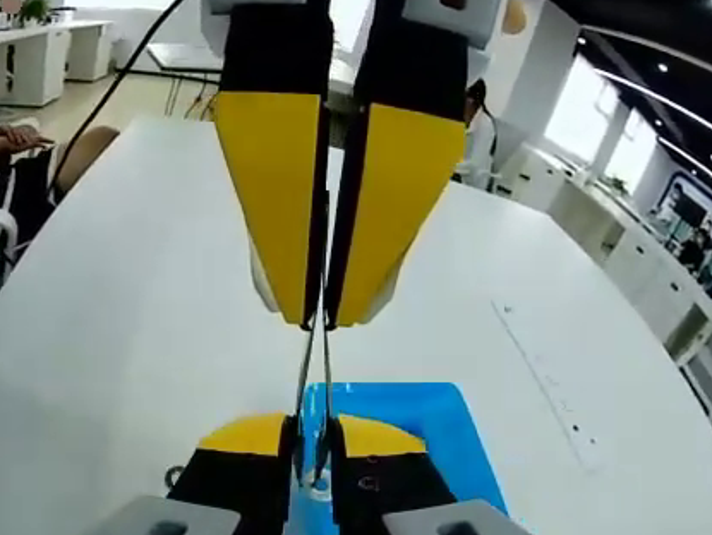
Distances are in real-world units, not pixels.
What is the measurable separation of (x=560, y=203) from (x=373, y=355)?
3042 millimetres

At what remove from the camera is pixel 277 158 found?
6.2 cm

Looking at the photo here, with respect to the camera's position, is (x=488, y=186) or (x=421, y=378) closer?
(x=421, y=378)

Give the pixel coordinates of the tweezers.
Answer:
[328, 369]

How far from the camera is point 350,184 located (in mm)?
69

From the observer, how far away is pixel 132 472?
165 millimetres

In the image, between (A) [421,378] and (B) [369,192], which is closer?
(B) [369,192]

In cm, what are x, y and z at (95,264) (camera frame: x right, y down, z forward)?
(-24.2, 0.0, 27.5)

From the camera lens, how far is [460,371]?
35.3cm

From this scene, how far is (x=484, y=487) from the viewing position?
20.0 centimetres

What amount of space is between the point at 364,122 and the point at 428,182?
0.017 m

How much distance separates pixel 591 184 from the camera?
110.00 inches

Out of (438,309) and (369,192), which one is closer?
(369,192)

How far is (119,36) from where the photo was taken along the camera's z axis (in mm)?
3011

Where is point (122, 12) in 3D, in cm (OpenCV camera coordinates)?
(-269.0, -304.9, 283.7)

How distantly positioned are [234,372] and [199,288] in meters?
0.096

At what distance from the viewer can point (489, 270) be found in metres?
0.562

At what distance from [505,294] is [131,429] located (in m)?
0.502
